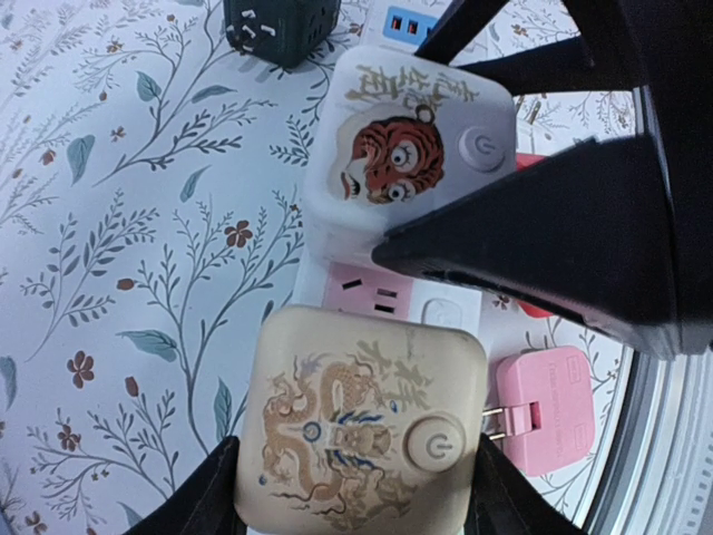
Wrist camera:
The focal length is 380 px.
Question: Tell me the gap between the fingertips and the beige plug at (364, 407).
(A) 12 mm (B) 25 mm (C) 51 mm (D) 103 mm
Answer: B

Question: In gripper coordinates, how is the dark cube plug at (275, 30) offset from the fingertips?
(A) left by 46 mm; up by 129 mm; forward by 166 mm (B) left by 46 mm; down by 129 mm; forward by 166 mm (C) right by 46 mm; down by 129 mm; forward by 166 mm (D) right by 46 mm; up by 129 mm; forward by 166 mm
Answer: A

